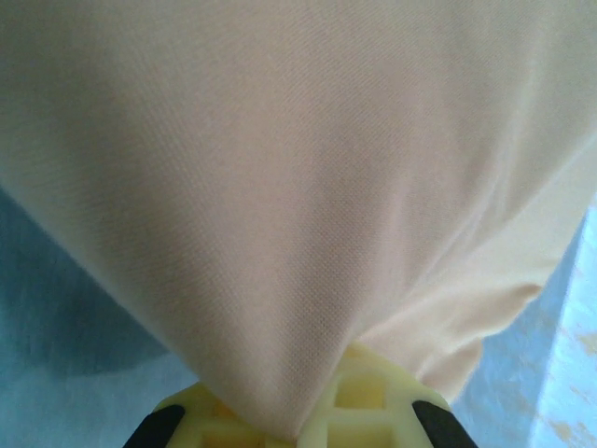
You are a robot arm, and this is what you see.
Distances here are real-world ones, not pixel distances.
direct distance the spot at (534, 118)–the spot at (182, 399):
6.1 in
viewer distance to the spot at (534, 118):
5.6 in
nearest to cam (the spot at (595, 114)|the spot at (481, 63)):
The spot at (481, 63)
camera-to-spot at (523, 35) distance:
4.9 in
